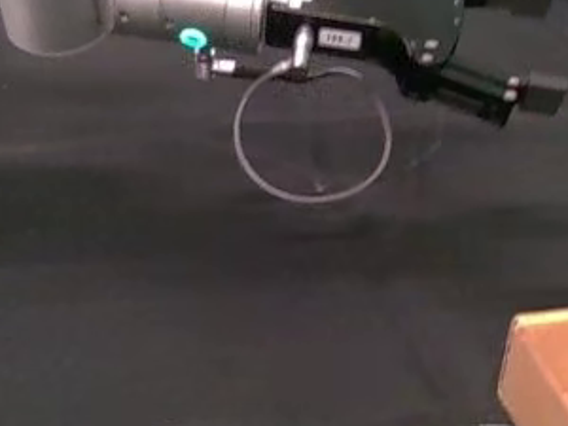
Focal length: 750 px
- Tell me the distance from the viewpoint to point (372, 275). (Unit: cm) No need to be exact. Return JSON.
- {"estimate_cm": 38}
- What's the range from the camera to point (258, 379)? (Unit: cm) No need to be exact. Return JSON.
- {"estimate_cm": 31}
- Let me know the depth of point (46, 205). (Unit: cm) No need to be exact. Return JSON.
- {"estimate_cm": 42}
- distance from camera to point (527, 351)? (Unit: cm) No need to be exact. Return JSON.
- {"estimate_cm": 28}
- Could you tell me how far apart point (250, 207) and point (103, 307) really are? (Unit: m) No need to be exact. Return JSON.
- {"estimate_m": 0.11}
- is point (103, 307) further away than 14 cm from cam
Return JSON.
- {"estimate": true}
